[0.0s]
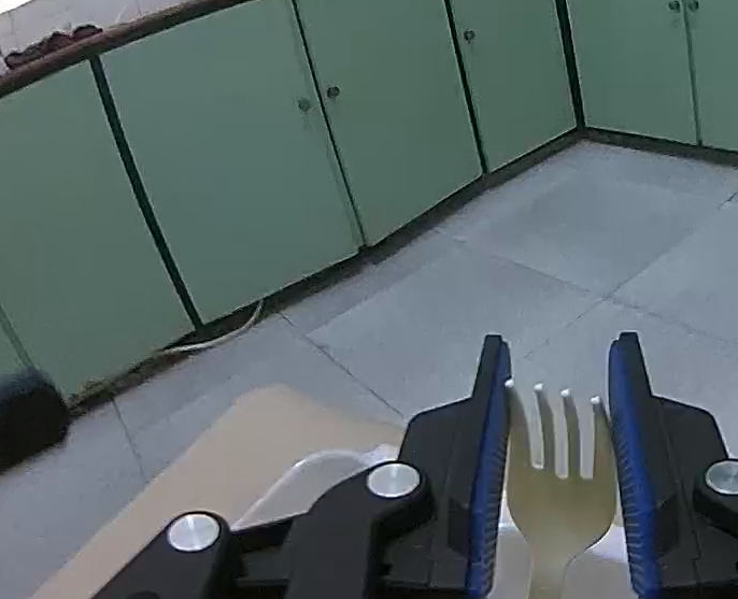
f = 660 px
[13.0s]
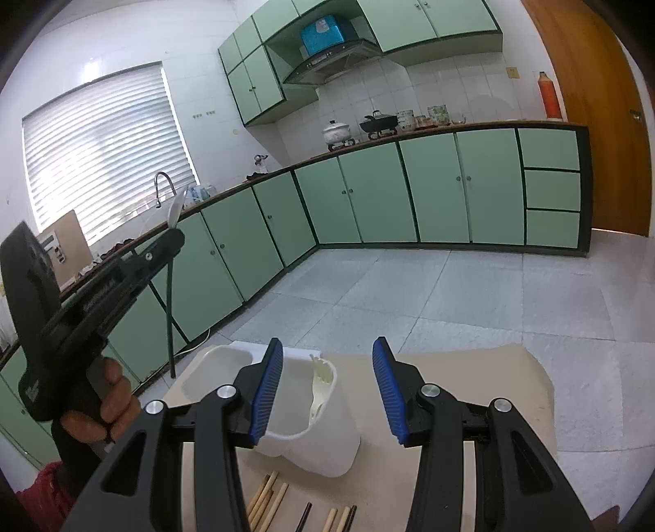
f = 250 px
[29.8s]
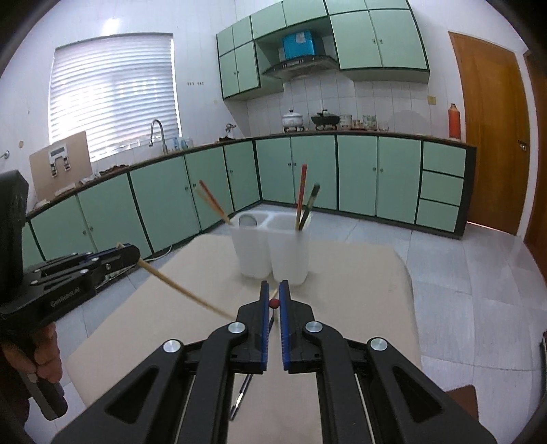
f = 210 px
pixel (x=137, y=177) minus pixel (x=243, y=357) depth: 1.2 metres
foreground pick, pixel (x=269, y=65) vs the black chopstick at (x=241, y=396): The black chopstick at (x=241, y=396)
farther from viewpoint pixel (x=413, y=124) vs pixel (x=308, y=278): Pixel (x=413, y=124)
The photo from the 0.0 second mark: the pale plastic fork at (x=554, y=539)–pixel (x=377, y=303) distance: 1.4 metres
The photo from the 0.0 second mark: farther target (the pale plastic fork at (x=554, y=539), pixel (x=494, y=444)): The pale plastic fork at (x=554, y=539)
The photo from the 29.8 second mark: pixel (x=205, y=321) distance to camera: 0.3 metres
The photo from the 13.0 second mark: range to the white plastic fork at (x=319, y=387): 0.2 metres
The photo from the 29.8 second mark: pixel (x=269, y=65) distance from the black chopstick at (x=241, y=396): 2.7 metres
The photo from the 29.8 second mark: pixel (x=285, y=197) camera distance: 2.2 metres
